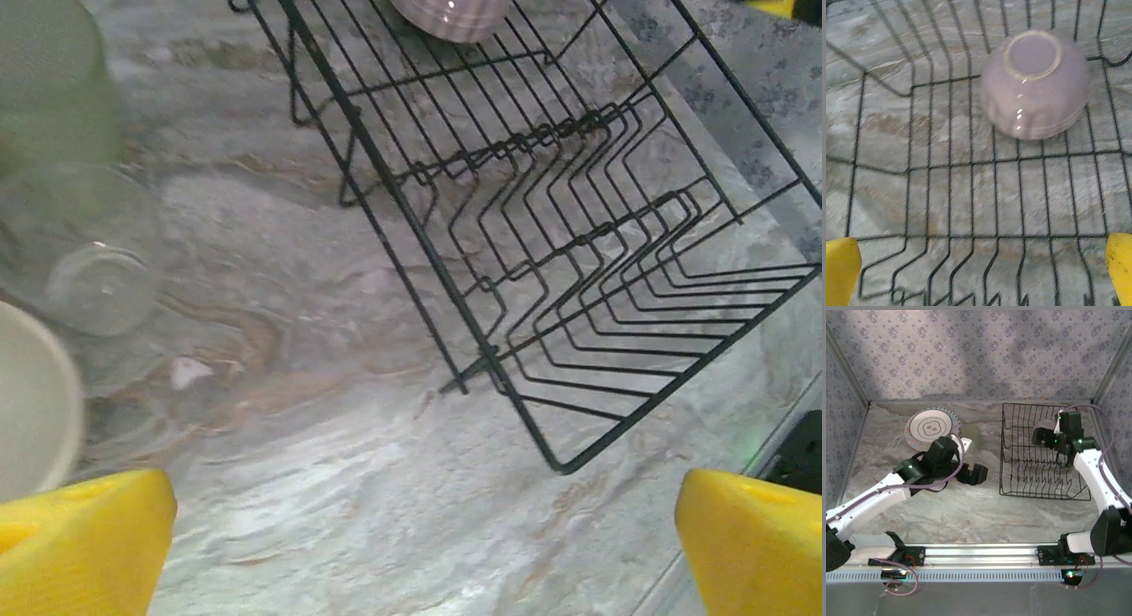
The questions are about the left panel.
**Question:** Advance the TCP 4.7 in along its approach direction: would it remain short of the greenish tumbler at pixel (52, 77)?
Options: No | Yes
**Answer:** Yes

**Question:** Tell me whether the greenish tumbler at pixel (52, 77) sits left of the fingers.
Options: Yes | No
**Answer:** Yes

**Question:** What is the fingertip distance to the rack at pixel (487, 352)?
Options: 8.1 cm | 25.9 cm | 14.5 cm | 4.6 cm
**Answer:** 14.5 cm

